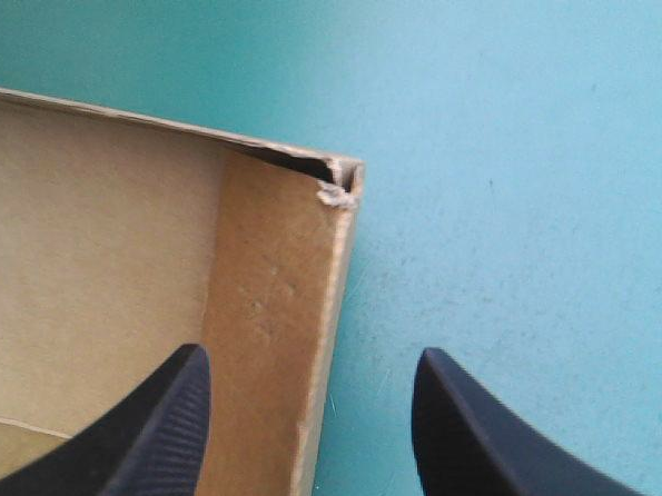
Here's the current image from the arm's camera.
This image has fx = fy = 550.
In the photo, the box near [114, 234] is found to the left of the gripper.
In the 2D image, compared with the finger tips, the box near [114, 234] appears higher.
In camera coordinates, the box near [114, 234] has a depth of 12.4 inches.
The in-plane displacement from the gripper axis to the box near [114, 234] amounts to 4.3 inches left and 1.3 inches down.
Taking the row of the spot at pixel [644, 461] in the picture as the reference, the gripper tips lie above it.
